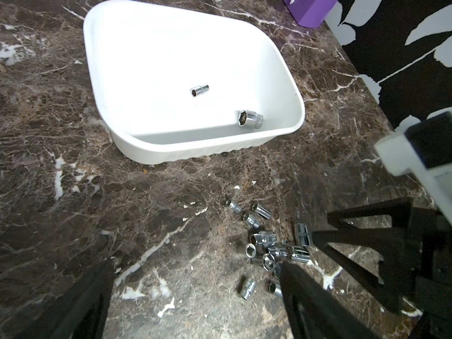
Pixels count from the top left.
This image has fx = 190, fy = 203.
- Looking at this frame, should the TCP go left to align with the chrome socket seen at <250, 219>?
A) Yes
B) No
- B) No
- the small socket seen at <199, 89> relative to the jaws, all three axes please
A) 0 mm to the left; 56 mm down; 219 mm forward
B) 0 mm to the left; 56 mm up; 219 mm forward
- B) 0 mm to the left; 56 mm up; 219 mm forward
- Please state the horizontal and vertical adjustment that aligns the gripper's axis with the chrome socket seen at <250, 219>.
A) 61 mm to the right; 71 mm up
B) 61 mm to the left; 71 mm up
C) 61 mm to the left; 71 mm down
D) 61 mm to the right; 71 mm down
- D) 61 mm to the right; 71 mm down
